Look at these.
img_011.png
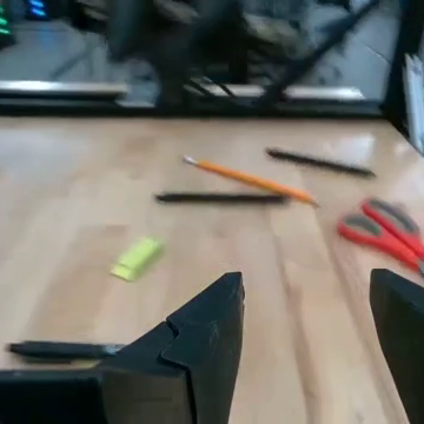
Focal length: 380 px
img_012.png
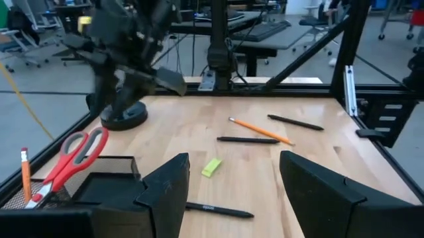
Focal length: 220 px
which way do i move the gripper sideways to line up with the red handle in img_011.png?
right
